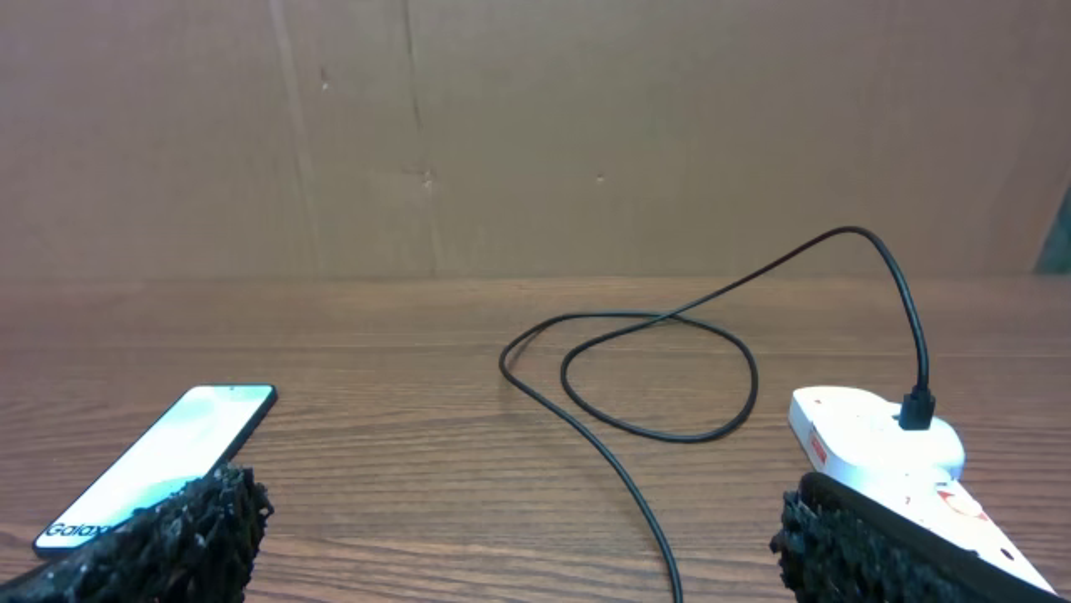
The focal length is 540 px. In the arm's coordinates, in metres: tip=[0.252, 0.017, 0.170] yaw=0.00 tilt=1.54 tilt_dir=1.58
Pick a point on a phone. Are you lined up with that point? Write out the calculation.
Phone: pixel (198, 434)
Spot straight below the gripper: below the image
Offset right in the image ≈ -0.250 m
Offset up in the image ≈ 0.233 m
Image right, in the arm's axes = (cos(yaw), sin(yaw)) = (cos(0.00), sin(0.00)) = (1.000, 0.000)
Image up, in the arm's axes = (-sin(yaw), cos(yaw)) = (0.000, 1.000)
Move = offset right · image right + offset up · image up = -0.250 · (1.000, 0.000) + 0.233 · (0.000, 1.000) = (-0.250, 0.233) m
New position = tip + move = (0.252, 0.017) + (-0.250, 0.233) = (0.002, 0.250) m
Distance to move = √((-0.250)² + 0.233²) = 0.342 m
Lined up (within 0.02 m)? 0.342 ≥ 0.02, so no
